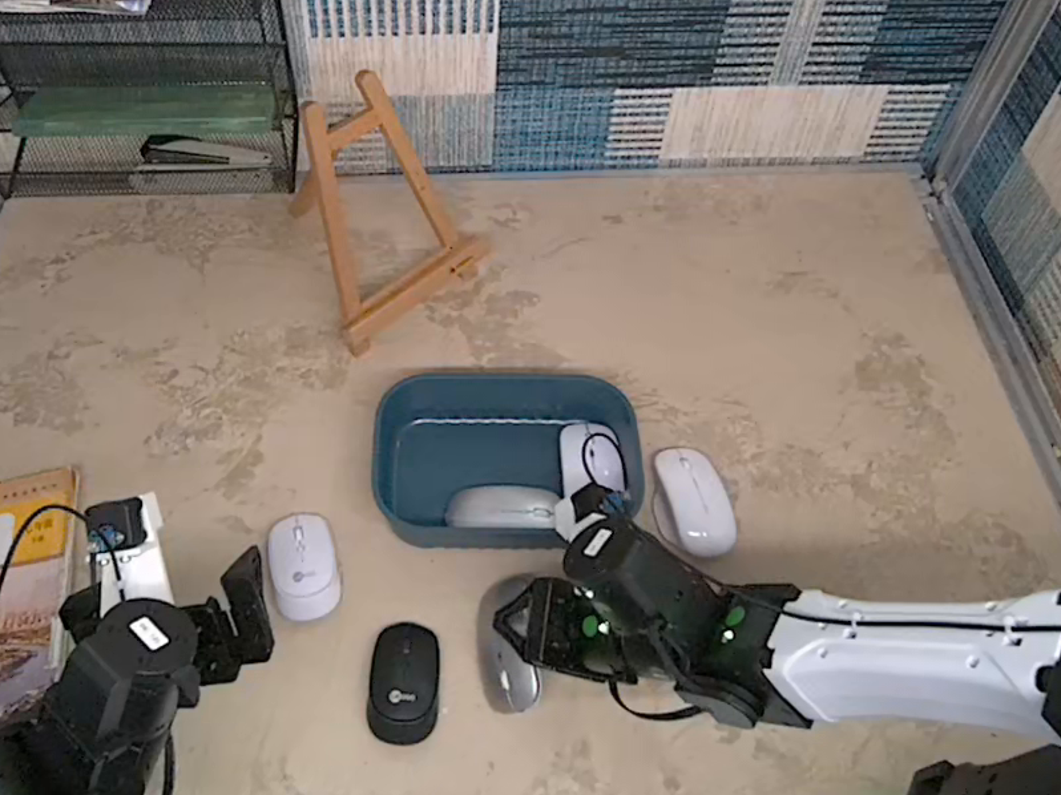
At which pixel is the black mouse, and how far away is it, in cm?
(406, 656), 85.2 cm
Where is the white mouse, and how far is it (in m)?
(301, 544), 0.909 m
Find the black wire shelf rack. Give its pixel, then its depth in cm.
(192, 95), 112.3 cm
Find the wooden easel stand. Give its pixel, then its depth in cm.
(360, 323), 103.1 cm
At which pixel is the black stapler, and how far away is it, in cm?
(166, 150), 110.9 cm
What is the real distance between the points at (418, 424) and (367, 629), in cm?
20.4
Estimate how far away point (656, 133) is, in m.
1.23
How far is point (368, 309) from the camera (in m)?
1.05
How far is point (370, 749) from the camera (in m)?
0.82
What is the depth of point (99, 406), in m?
1.04
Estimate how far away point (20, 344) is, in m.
1.10
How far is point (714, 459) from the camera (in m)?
0.98
